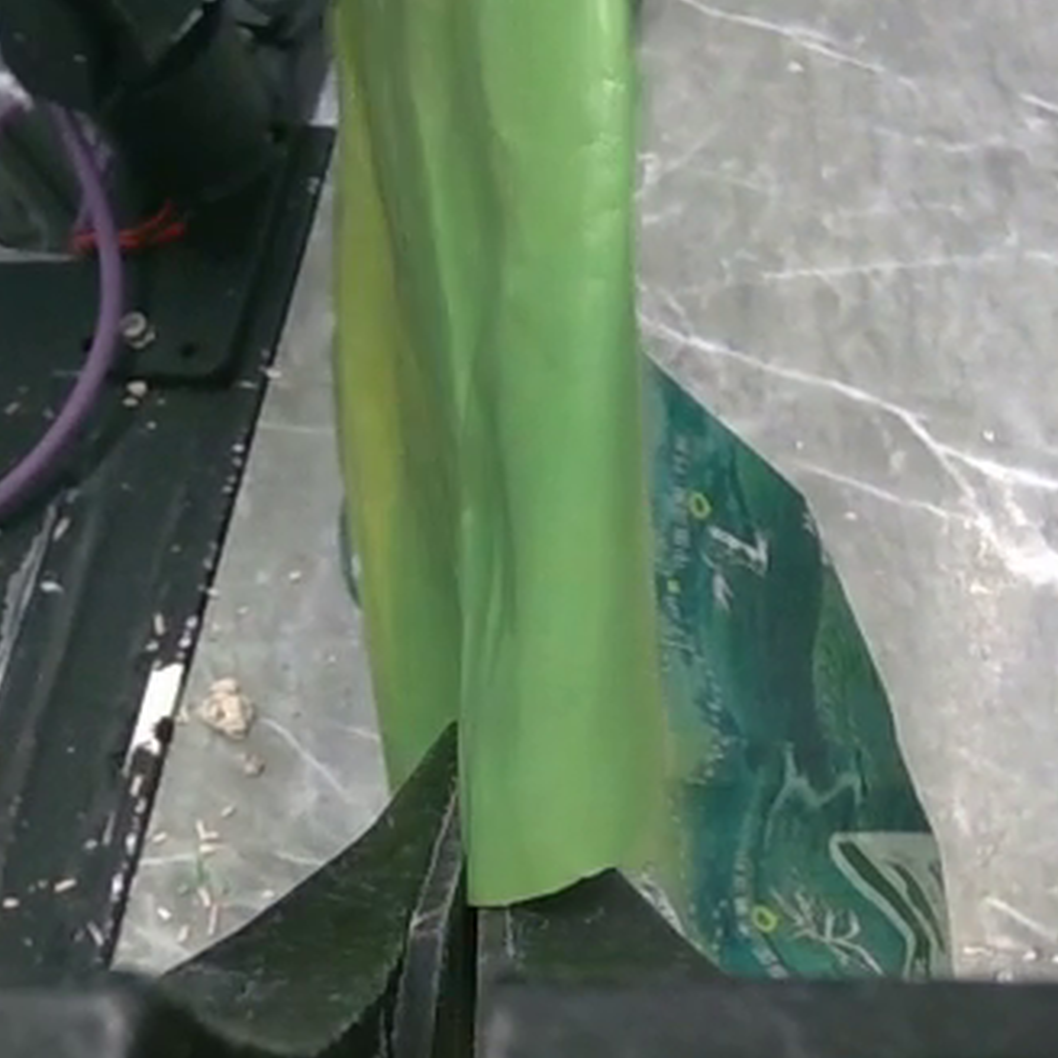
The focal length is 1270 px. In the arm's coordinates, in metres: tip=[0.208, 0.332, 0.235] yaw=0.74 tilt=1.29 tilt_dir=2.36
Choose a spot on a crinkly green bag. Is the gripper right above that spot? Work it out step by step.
Crinkly green bag: pixel (601, 591)
Where the gripper would land: (651, 989)
Gap right in the image: about 0.019 m (as if seen from straight overhead; perspective puts the point's pixel left of the landing spot)
Gap up in the image: about -0.001 m
Image right, in the arm's axes = (cos(yaw), sin(yaw)) = (cos(0.74), sin(0.74)) = (0.738, 0.674)
Image up, in the arm's axes = (-sin(yaw), cos(yaw)) = (-0.674, 0.738)
Move = gap right * image right + gap up * image up = 0.019 * (0.738, 0.674) + (-0.001) * (-0.674, 0.738) = (0.015, 0.012) m
Target = tip + move = (0.208, 0.332) + (0.015, 0.012) = (0.223, 0.344) m
Distance to move = sqrt(0.015^2 + 0.012^2) = 0.019 m
Lined up (within 0.02 m)? 0.019 < 0.02, so yes
